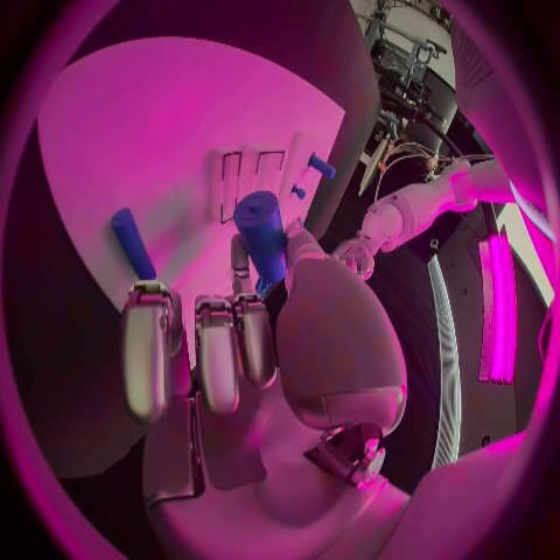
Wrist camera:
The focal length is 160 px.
Is point column 300, row 131 further back in the scene than the small blue peg near column 299, row 191?
Answer: no
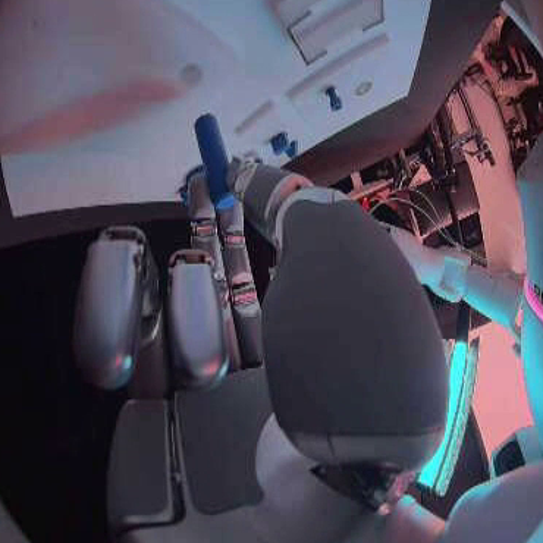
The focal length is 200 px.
Is point column 417, row 78 further back in the scene than point column 204, row 68?
Answer: yes
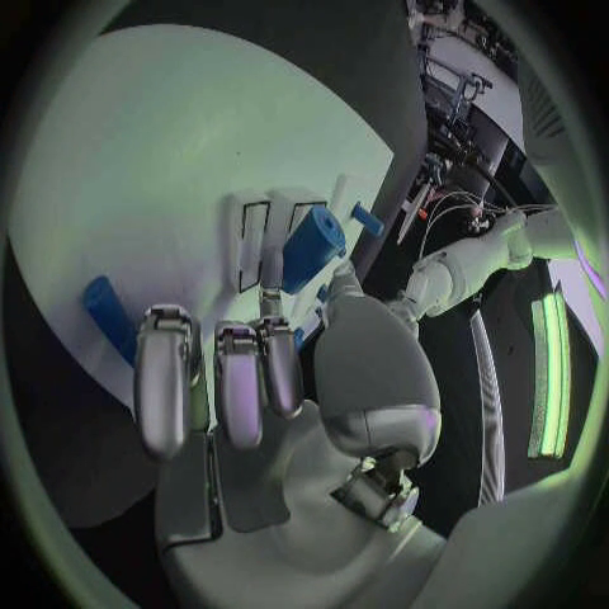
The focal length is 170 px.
Is point column 264, row 141 further back in the scene than point column 312, row 270?
Answer: no
